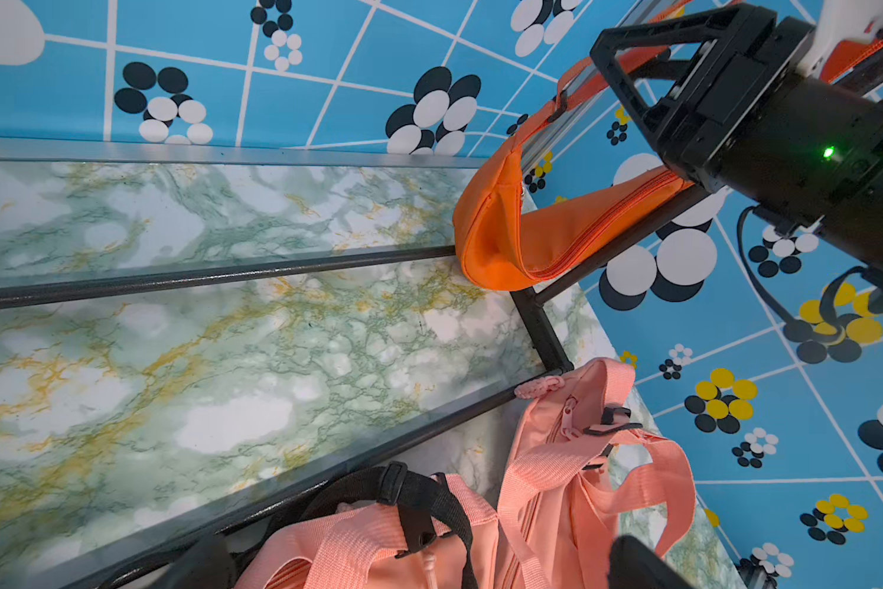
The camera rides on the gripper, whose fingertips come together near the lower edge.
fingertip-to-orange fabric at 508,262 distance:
37.0 centimetres
